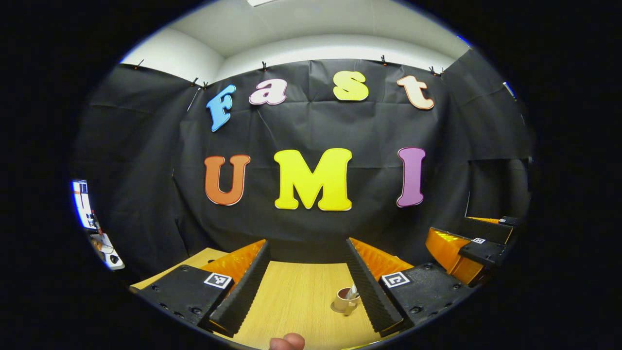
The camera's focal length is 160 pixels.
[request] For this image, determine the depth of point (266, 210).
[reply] Around 51 centimetres.
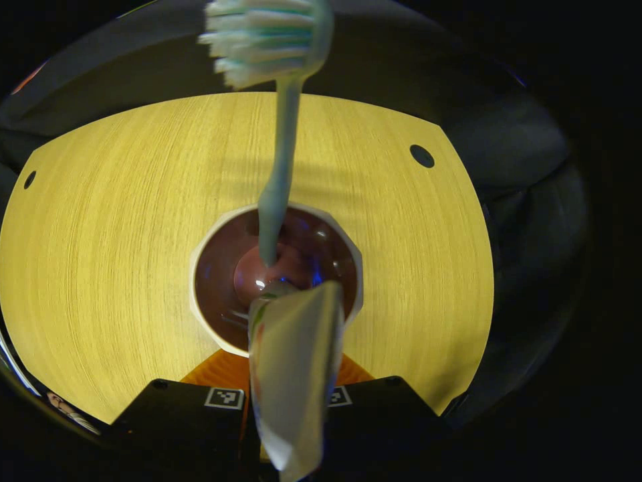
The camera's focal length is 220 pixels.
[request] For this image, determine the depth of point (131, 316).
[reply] Around 19 centimetres.
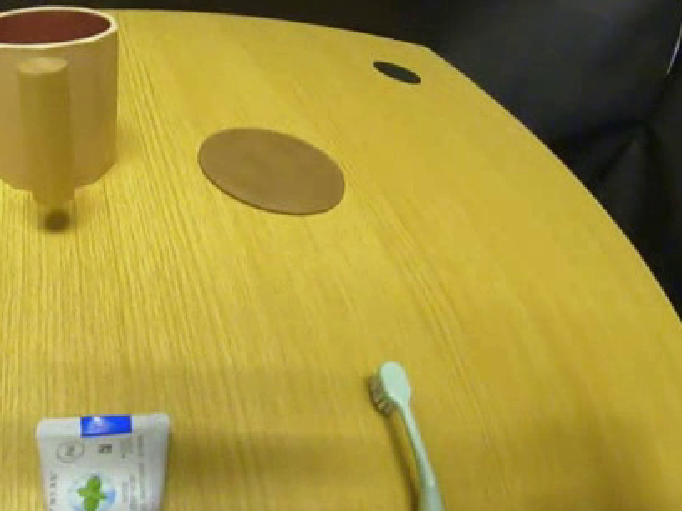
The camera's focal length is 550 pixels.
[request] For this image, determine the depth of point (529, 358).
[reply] Around 27 centimetres.
